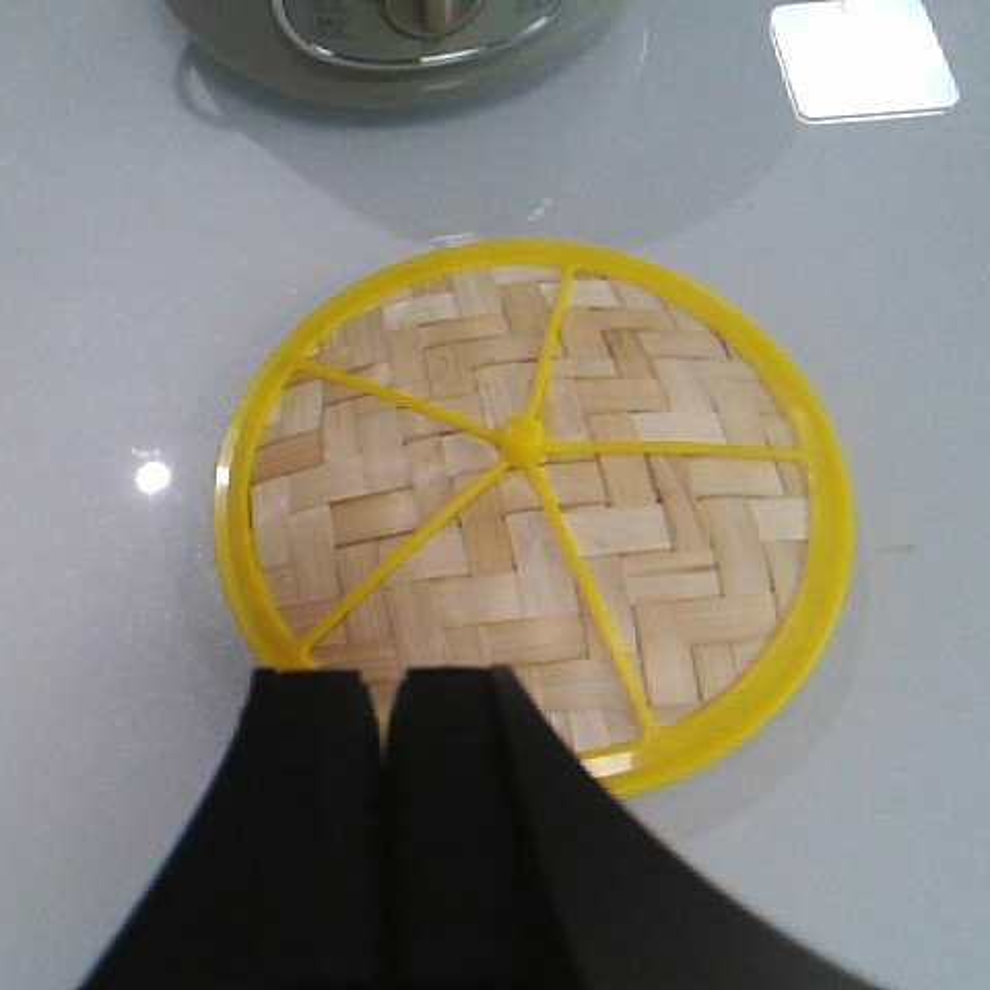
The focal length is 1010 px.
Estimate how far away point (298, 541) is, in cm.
35.2
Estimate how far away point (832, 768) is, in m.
0.329
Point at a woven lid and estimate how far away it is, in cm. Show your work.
Location: (535, 496)
Edges: (241, 401), (843, 597)
Span in the image = sqrt((843 - 241)^2 + (597 - 401)^2) = 633 px
Actual span ≈ 22.1 cm
Distance = focal length * actual span / span in the image = 1010 * 22.1 / 633 = 35.3 cm
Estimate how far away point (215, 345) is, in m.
0.425
